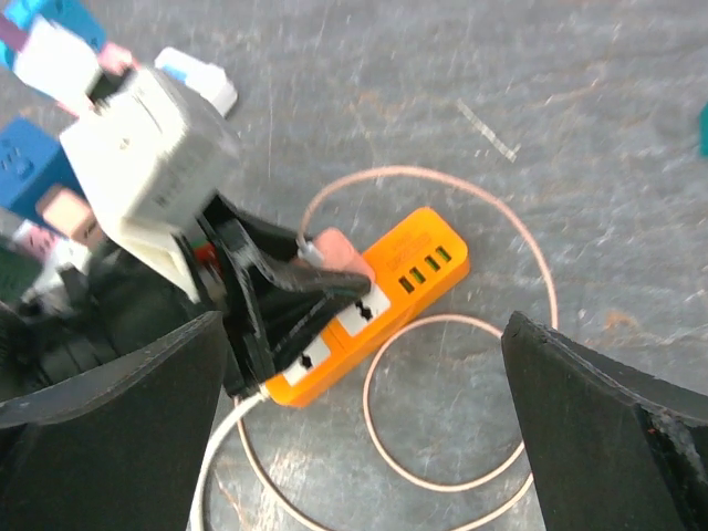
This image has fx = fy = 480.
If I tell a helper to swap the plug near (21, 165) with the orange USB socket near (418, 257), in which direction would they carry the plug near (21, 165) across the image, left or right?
right
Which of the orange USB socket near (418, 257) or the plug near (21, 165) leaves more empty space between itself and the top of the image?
the orange USB socket
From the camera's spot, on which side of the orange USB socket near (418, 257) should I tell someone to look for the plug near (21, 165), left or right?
left
